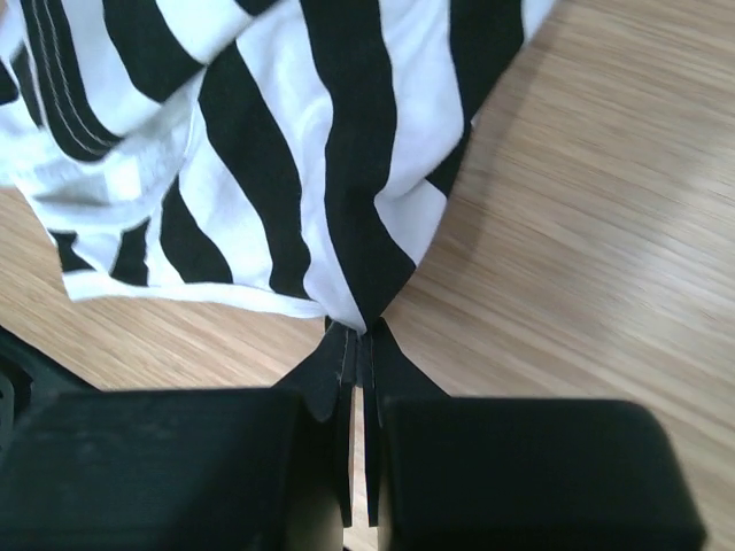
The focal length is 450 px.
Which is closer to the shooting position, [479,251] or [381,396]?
[381,396]

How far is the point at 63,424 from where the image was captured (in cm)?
3.4

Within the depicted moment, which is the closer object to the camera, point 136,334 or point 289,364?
point 289,364

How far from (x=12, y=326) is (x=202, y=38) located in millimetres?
198

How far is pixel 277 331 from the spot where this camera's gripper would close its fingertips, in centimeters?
4.4

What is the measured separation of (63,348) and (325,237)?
0.18 meters

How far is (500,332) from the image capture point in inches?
5.76

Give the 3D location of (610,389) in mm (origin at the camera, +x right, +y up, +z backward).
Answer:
(75, -36, -139)

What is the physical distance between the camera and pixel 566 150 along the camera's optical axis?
0.410ft

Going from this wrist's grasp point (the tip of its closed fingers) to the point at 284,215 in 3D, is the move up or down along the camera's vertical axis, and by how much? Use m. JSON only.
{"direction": "up", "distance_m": 0.037}

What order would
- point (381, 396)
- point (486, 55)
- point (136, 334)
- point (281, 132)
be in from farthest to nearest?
point (136, 334) → point (281, 132) → point (486, 55) → point (381, 396)

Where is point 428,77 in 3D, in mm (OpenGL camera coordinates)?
(15, 51, -116)

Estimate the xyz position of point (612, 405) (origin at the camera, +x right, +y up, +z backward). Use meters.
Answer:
(0.019, -0.010, -0.035)

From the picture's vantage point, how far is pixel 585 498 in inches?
1.20

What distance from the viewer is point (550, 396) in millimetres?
147

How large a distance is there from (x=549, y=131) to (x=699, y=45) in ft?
0.12

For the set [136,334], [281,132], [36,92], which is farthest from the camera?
[136,334]

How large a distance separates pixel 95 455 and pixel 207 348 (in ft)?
0.56

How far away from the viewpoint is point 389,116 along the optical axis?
0.395 ft

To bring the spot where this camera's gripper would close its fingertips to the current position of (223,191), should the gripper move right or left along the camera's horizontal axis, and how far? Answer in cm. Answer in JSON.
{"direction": "left", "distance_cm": 4.6}

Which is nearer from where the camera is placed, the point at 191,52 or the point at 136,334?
the point at 191,52

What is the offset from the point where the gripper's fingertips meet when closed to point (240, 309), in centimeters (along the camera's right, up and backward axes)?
(-4.9, 0.4, -3.1)

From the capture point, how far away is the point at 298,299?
0.15 m

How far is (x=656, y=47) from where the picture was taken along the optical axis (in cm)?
11.2

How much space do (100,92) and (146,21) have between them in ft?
0.10

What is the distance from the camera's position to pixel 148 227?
0.17m

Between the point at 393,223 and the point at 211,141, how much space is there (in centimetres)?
6.7
